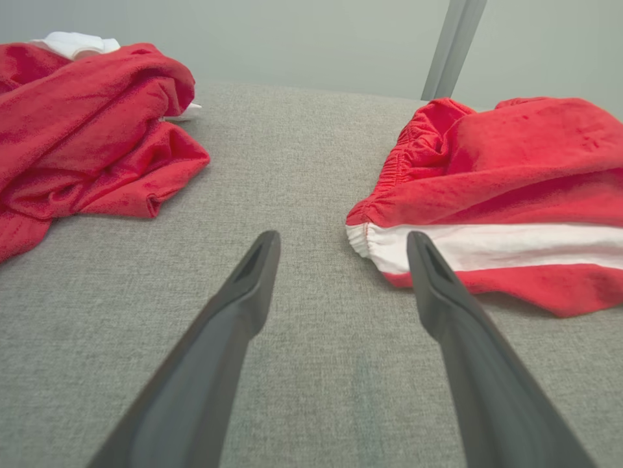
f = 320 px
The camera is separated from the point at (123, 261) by 17.5cm.
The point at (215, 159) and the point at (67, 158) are 9.2cm apart.
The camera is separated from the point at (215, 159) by 24.4cm.
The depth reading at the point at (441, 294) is 7.7cm.
